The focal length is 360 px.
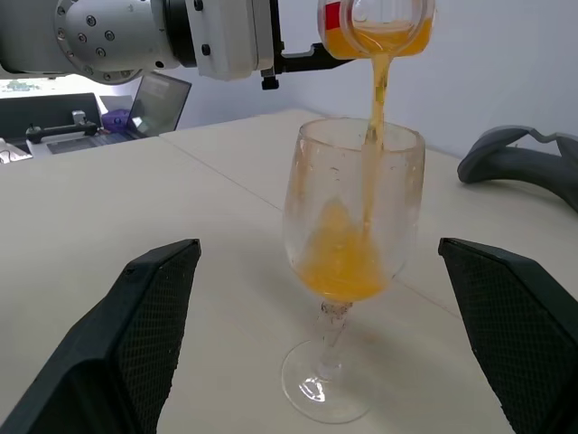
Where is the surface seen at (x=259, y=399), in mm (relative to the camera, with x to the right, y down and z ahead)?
(-16, 122, 235)

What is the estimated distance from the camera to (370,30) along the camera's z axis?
0.151 metres

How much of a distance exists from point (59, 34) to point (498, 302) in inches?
10.10

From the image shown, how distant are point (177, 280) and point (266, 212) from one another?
36.8 cm

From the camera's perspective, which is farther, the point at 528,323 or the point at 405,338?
the point at 405,338

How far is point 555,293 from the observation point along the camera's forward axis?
2.67 inches

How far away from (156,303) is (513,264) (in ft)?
0.245

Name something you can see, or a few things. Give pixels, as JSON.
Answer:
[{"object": "drink", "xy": [375, 117]}]

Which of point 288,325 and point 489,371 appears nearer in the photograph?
point 489,371

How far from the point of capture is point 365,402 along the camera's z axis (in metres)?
0.237

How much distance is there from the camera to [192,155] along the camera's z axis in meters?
0.624

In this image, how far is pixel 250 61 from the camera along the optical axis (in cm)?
19.3

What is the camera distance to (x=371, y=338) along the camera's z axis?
28.2cm

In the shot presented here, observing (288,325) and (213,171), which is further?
(213,171)

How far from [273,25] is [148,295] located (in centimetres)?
17.5

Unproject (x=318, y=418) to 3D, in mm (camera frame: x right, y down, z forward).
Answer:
(22, 129, 225)

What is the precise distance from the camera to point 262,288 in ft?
1.062

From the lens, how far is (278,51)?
207 mm
